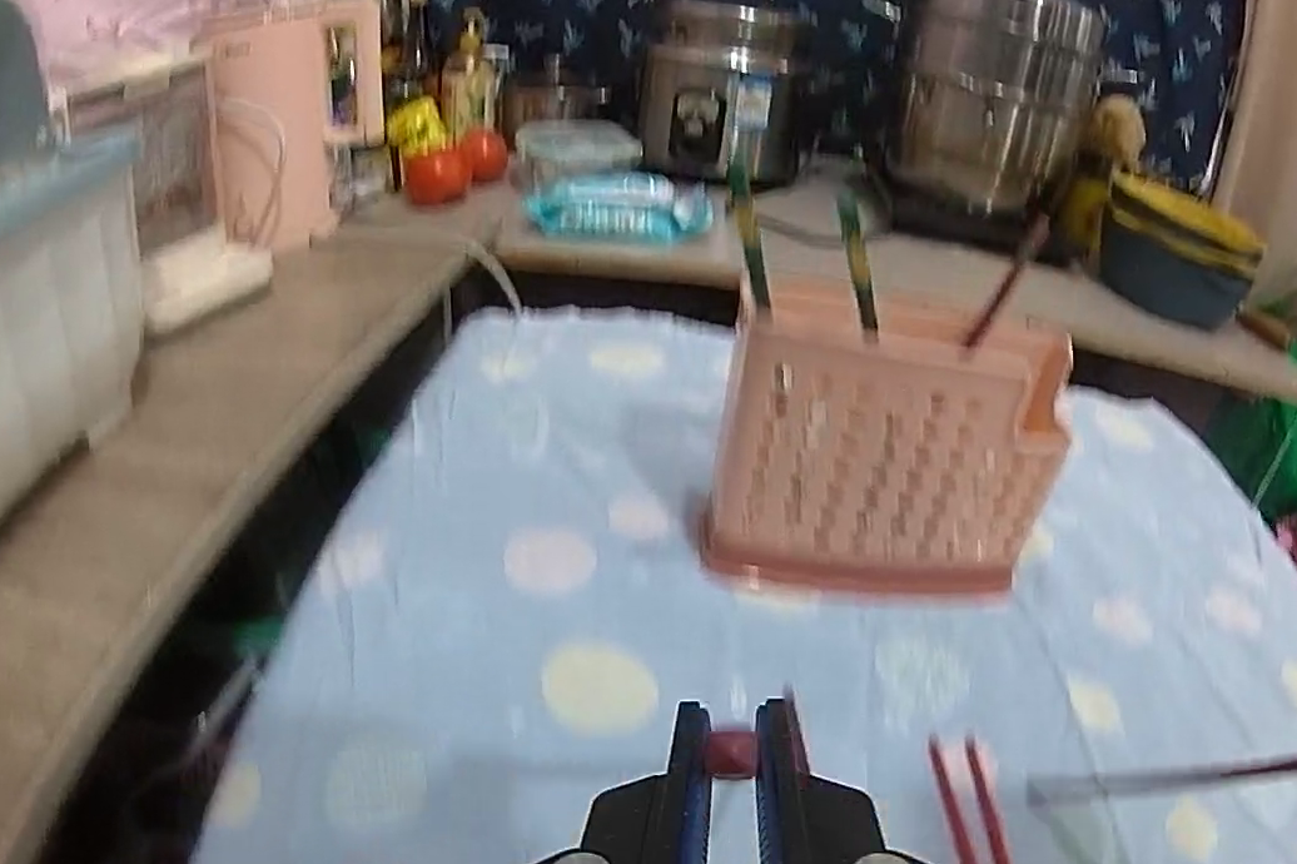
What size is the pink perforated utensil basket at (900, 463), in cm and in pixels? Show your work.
Real size ≈ 16.1 cm
Edge pixels: (867, 591), (919, 300)
Size in the image = sqrt((919 - 867)^2 + (591 - 300)^2) = 296 px
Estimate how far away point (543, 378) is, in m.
0.550
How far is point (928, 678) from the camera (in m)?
0.379
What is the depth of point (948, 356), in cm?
34.2
